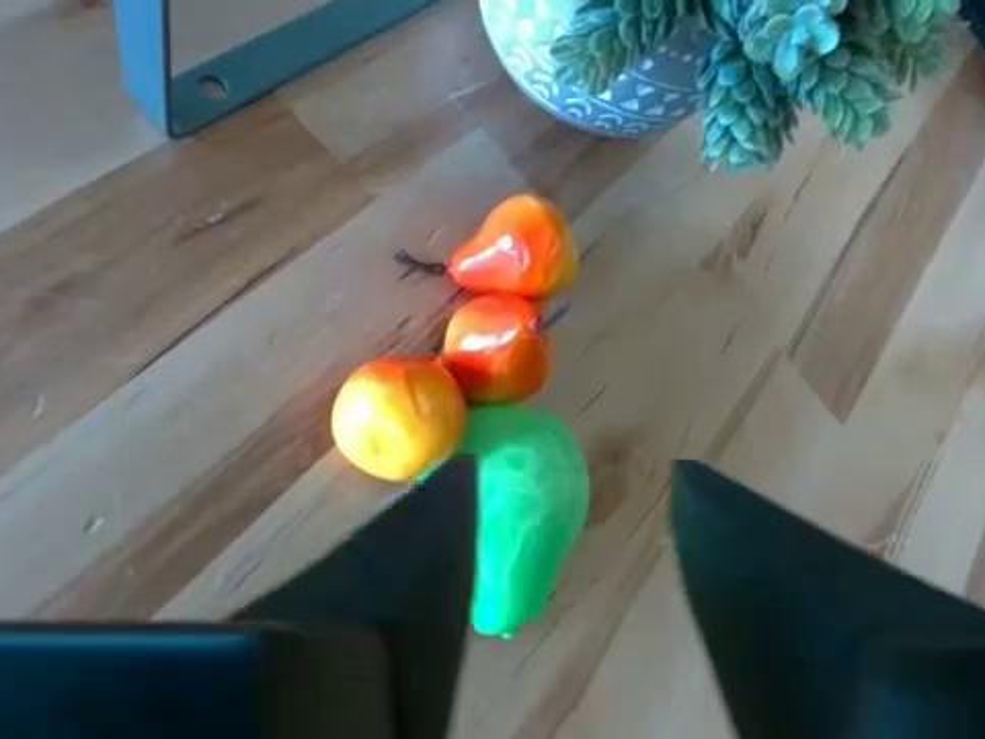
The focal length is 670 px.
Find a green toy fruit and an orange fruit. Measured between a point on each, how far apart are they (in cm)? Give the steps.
Green toy fruit: pixel (522, 448), depth ~ 17.3 cm
Orange fruit: pixel (399, 403), depth ~ 15.7 cm
Difference in the image plane ~ 3.2 cm
Depth difference = 17.3 - 15.7 = 1.6 cm
Distance = sqrt(difference in the image plane**2 + depth difference**2) = sqrt(3.2**2 + 1.6**2) = 3.6 cm
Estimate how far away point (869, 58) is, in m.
0.150
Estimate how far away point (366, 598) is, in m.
0.061
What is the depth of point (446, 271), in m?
0.200
